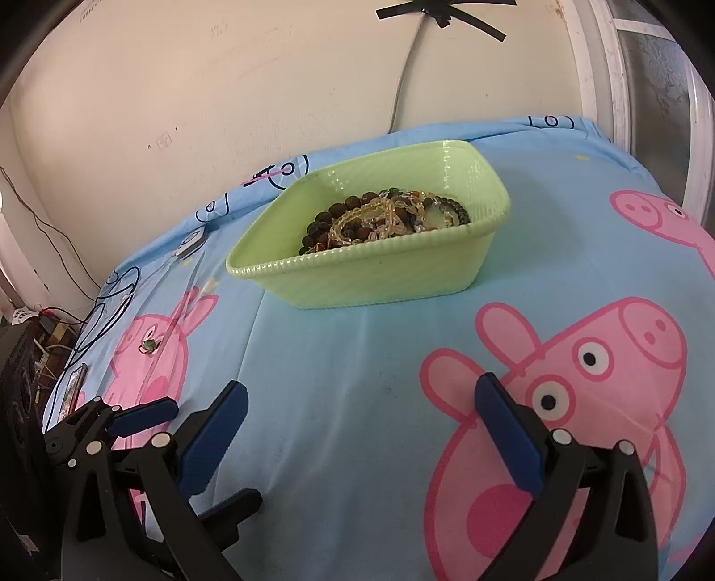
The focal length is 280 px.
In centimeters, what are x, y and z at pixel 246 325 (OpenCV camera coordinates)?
(-8.7, 1.5, 20.0)

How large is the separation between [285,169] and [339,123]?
0.11 meters

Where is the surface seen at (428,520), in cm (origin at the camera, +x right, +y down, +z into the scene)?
(2.7, 8.4, 8.0)

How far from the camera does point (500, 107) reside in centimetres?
30.7

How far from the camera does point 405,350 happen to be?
139mm

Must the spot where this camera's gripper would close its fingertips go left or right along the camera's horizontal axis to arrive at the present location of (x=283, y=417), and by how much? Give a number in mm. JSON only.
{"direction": "left", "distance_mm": 41}

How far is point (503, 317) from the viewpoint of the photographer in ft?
0.43

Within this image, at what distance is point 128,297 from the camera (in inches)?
15.59

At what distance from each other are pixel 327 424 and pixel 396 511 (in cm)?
5.4

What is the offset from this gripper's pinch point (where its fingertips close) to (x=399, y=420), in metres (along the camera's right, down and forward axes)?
(0.017, 0.015, -0.015)

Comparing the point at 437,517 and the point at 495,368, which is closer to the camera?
the point at 437,517

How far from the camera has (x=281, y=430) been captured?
0.13 meters

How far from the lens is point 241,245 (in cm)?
17.7

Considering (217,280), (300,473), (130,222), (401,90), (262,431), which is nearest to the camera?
(300,473)

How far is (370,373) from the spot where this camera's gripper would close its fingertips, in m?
0.009

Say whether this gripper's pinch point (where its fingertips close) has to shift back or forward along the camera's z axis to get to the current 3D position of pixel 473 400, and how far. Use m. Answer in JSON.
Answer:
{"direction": "back", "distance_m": 0.021}

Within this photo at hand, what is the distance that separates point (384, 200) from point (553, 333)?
163 millimetres

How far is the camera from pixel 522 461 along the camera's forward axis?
0.06 meters

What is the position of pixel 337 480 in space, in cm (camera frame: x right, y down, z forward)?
(-1.0, 7.7, 10.3)

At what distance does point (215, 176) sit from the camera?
40.0 centimetres

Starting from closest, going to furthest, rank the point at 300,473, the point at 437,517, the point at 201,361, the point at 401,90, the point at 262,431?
1. the point at 437,517
2. the point at 300,473
3. the point at 262,431
4. the point at 201,361
5. the point at 401,90

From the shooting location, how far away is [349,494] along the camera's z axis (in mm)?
97

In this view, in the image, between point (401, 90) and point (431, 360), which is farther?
point (401, 90)

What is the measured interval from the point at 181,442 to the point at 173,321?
24.3 centimetres

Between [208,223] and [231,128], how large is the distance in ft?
0.56

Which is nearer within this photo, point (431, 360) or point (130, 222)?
point (431, 360)

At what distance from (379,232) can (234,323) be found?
13.5 cm
